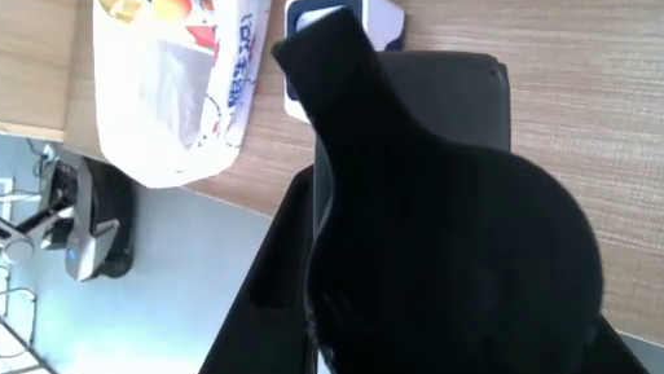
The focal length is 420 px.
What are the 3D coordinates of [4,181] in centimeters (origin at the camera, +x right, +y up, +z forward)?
(-201.7, 3.0, 268.8)

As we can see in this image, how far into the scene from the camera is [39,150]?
249.2cm

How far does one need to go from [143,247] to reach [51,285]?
40.87 inches

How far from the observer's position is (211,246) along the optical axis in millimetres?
1652

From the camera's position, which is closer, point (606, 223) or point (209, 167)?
point (606, 223)

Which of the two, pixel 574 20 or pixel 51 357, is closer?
pixel 574 20

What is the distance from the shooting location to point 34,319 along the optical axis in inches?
103.34

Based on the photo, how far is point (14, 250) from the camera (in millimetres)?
1767

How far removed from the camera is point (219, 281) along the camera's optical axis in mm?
1610

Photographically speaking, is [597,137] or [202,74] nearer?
[597,137]

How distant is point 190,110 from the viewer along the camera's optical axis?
57.1 cm

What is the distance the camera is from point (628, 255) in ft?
0.910

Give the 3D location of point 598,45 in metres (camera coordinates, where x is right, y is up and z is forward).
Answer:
(0.194, 0.103, 0.298)

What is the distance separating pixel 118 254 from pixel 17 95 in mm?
1279

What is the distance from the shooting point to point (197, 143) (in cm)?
46.3

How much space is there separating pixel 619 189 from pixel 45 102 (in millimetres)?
920

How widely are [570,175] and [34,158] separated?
2.946 metres

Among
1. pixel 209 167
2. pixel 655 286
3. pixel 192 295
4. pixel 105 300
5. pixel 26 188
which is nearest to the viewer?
pixel 655 286

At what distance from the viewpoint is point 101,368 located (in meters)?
2.071

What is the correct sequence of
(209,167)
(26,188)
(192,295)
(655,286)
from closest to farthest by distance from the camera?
1. (655,286)
2. (209,167)
3. (192,295)
4. (26,188)

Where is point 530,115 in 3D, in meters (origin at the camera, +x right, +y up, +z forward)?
(0.156, 0.056, 0.324)

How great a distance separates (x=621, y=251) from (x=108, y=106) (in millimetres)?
544

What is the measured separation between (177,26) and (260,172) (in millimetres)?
182
